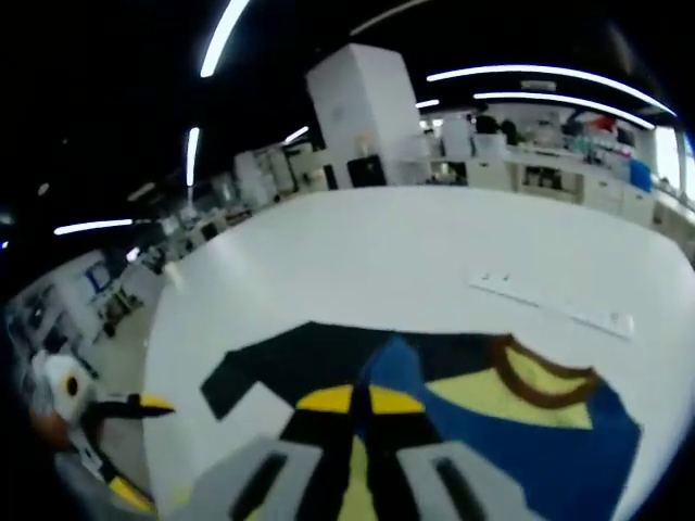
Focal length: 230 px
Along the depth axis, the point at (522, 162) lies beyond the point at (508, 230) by 99.2 cm.
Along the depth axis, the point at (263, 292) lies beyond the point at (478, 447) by 33.6 cm.
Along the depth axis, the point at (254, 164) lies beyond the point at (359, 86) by 297.6 cm.
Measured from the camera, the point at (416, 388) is 20.4 cm away.
